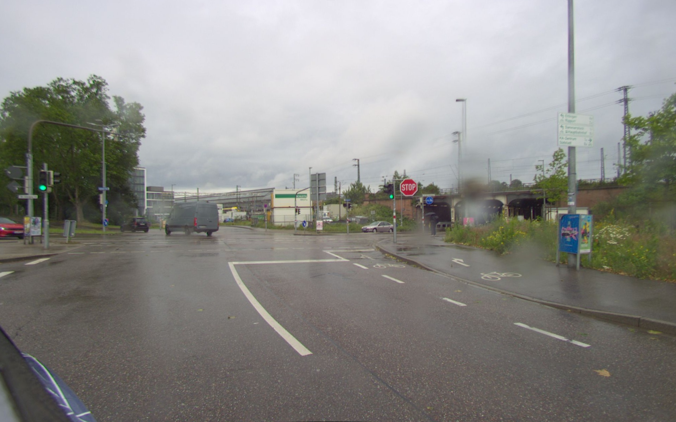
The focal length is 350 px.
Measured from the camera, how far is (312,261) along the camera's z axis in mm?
10729

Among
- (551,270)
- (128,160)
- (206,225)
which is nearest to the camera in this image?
(551,270)

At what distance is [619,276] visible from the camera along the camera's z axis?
730cm

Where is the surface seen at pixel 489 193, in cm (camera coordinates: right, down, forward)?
(2309, -226, 5160)

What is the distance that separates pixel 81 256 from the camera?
12.4 metres

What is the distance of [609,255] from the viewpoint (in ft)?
27.7

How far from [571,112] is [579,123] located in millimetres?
298

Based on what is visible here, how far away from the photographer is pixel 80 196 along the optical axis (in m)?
49.7

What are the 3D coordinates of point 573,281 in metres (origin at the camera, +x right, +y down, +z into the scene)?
(5.52, 1.61, 8.07)

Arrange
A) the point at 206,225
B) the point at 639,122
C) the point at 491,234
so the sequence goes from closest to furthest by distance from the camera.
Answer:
the point at 491,234
the point at 639,122
the point at 206,225

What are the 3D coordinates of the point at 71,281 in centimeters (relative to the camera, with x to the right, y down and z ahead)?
(-562, 150, 755)

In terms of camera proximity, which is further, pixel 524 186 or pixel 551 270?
pixel 524 186

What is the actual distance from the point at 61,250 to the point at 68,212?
52.9 meters

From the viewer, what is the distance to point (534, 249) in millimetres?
10132

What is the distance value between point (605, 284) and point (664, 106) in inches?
431

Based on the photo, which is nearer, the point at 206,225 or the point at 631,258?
the point at 631,258

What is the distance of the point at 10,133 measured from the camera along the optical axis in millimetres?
46889

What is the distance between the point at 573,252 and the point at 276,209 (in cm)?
4823

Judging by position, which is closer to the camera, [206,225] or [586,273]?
[586,273]

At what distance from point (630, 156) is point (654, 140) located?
1294mm

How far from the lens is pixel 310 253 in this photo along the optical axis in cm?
1326

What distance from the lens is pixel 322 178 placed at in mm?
34021

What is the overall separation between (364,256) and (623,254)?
23.4 ft
